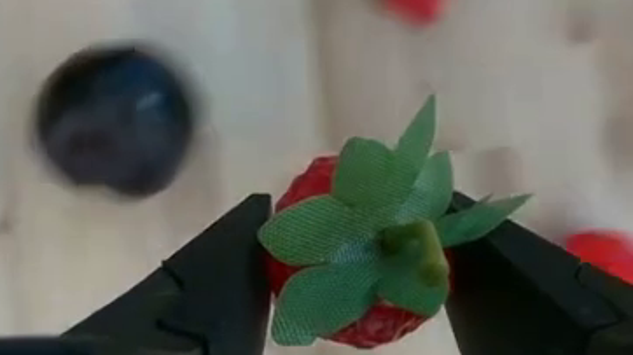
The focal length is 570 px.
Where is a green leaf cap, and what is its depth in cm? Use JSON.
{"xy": [368, 235], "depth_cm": 8.4}
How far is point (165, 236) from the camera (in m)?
0.243
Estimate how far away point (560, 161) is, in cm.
26.4
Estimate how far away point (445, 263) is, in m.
0.081
